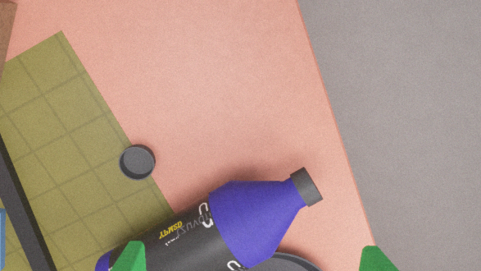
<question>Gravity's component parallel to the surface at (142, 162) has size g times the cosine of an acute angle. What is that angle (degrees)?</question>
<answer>90</answer>
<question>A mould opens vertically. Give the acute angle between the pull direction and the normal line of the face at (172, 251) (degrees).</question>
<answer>37</answer>
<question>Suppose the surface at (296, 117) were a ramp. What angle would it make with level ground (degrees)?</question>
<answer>0</answer>
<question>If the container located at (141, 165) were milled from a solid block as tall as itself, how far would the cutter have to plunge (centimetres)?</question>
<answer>1.0</answer>
